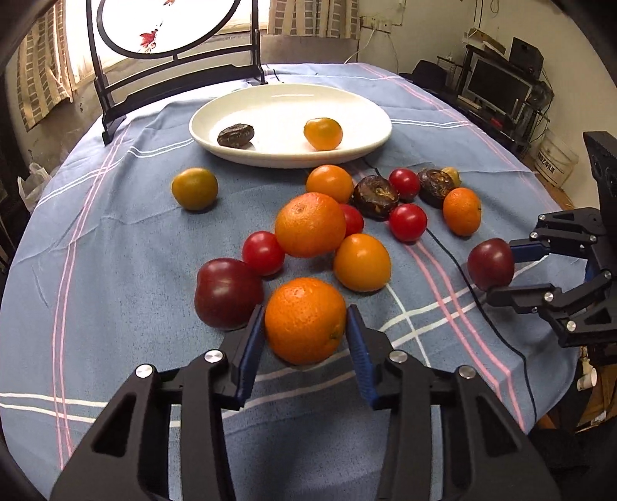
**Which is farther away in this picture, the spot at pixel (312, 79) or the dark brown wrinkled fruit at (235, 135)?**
The spot at pixel (312, 79)

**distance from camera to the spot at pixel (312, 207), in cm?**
13.4 centimetres

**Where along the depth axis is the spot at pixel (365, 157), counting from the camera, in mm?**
253 millimetres

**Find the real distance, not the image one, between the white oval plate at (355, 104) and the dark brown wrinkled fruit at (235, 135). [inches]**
7.9 inches

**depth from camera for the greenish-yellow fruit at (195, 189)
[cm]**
17.5 centimetres

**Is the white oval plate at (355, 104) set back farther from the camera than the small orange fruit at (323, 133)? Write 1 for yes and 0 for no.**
1

